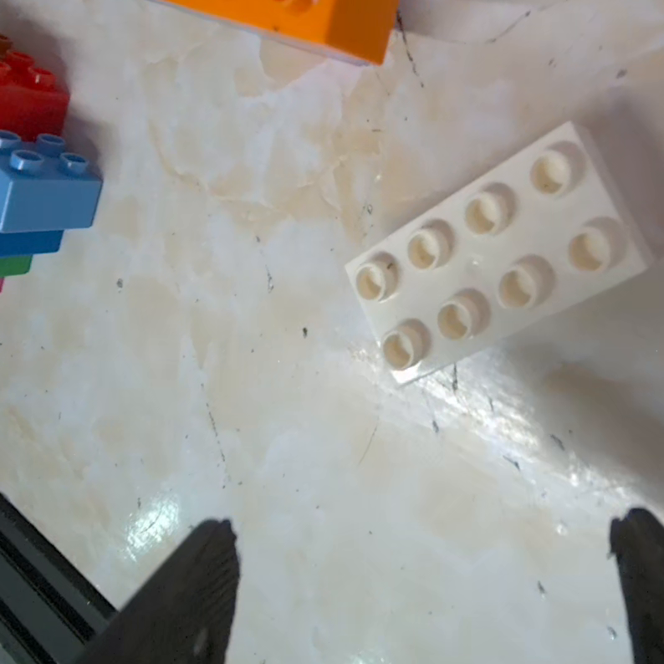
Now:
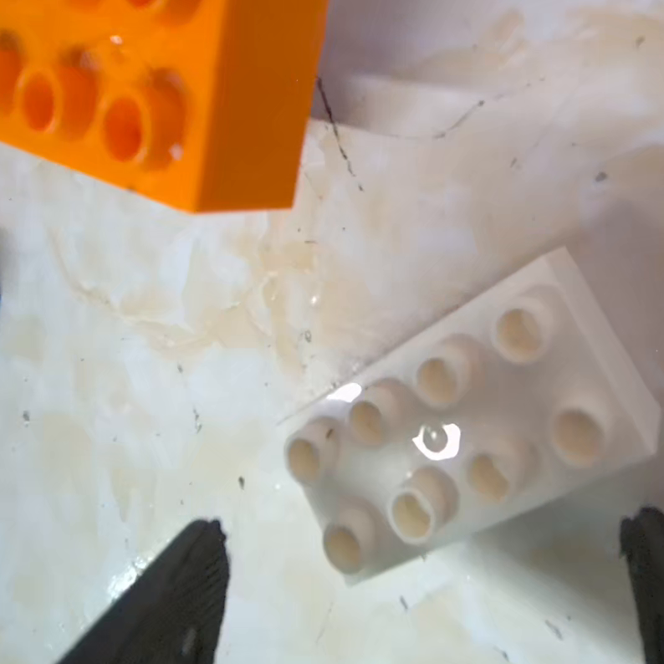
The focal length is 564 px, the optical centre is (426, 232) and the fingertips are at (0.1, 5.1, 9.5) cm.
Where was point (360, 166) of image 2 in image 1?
[423, 66]
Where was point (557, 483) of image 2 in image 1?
[570, 294]
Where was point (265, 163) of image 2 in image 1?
[369, 24]
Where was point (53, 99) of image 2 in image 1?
out of view
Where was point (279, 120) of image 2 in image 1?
out of view
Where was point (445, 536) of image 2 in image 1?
[479, 341]
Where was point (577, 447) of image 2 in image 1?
[587, 262]
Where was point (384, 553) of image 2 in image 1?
[429, 355]
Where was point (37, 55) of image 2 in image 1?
out of view
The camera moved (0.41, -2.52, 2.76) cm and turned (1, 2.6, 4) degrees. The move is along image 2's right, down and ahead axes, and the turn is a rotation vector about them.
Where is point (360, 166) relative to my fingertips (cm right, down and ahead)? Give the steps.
Same point in image 1: (423, 66)
Lens distortion: small, but non-square pixels can throw off triangulation
Estimated depth ~ 12.6 cm
Right of the camera = (x - centre x) * depth / focal length = (360 - 426) * 12.6 / 564 = -1.5 cm
Down from the camera = (y - centre y) * depth / focal length = (166 - 232) * 12.6 / 564 = -1.5 cm
Offset = (right, down, depth) - fingertips = (-1.5, -1.5, 12.6) - (0.1, 5.1, 9.5) = (-1.6, -6.6, 3.1) cm
Is that point where the fingertips would close? no
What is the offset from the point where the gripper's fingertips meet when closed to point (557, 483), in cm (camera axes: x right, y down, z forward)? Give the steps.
Same point in image 1: (570, 294)
Lens distortion: small
Without the rotation = (570, 294) rotated by (-1, -2.6, -4) degrees = (548, 294)
Shift in y = 294 - 483 = -189 px
Pixels from centre = 294 - 232 = 62 px
Depth = (focal length * move down - pixels from centre * move ahead) / shift = (564 * (-2.52) - 62 * 2.76) / (-189) = (-1421.28 - 171.12) / (-189) = -1592.4 / (-189) = 8.4 cm
Right of the camera ~ 2.0 cm
Down from the camera ~ 3.5 cm
Offset = (right, down, depth) - fingertips = (2.0, 3.5, 8.4) - (0.1, 5.1, 9.5) = (1.9, -1.6, -1.1) cm
Is that point where the fingertips would close? no
